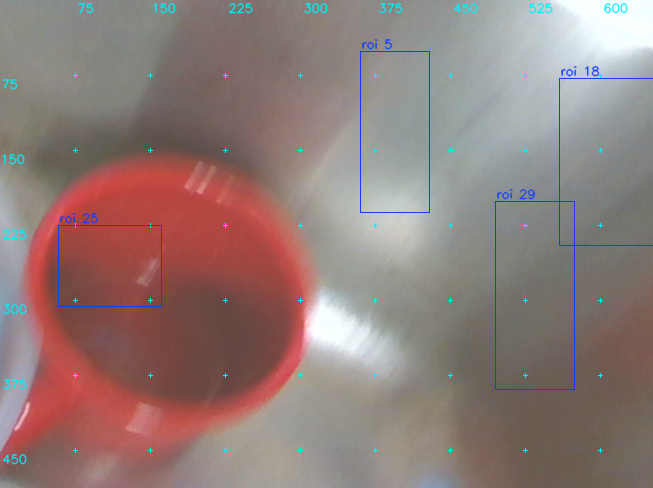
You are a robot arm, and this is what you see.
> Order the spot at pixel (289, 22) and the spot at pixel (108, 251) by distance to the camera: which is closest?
the spot at pixel (289, 22)
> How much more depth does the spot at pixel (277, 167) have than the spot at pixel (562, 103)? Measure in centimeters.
roughly 5.2 centimeters
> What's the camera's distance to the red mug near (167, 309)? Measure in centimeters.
roughly 39.5 centimeters
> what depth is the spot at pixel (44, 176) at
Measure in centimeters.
roughly 40.7 centimeters
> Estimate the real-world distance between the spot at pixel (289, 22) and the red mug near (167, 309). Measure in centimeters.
roughly 12.4 centimeters
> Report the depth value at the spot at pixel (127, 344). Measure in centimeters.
roughly 38.7 centimeters
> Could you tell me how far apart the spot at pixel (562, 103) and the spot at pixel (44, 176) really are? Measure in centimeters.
roughly 19.2 centimeters
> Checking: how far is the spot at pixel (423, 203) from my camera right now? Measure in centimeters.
roughly 37.1 centimeters
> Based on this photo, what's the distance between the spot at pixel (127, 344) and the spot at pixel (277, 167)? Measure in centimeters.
roughly 8.2 centimeters
